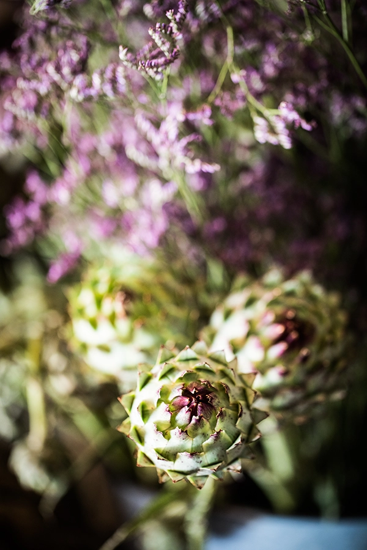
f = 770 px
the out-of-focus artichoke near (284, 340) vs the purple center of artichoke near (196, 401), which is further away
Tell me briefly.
The farther one is the out-of-focus artichoke.
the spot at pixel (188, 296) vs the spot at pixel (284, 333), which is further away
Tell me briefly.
The farther one is the spot at pixel (188, 296).
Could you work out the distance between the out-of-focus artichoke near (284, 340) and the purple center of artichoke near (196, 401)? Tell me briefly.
~0.093 m
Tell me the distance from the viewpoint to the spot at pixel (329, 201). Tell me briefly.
Looks like 0.548 m.
